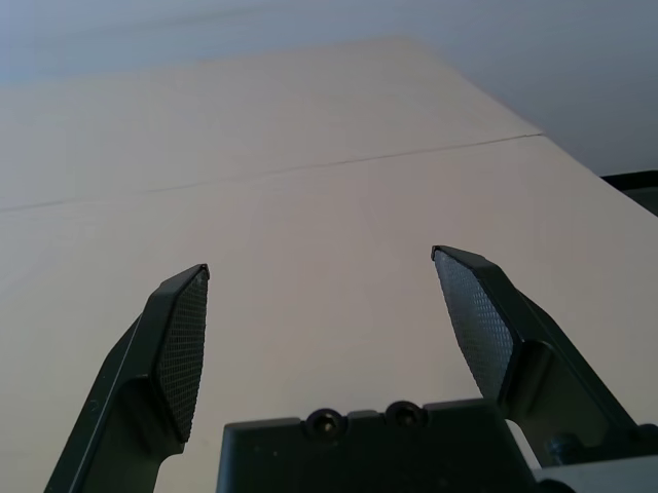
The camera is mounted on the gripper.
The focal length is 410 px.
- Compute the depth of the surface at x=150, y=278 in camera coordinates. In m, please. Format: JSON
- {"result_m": 0.306}
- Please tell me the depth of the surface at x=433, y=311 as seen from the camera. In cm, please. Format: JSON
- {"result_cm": 26.6}
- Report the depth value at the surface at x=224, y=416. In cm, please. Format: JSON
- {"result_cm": 21.8}
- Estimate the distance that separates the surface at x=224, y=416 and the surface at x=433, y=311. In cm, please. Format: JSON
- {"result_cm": 14.3}
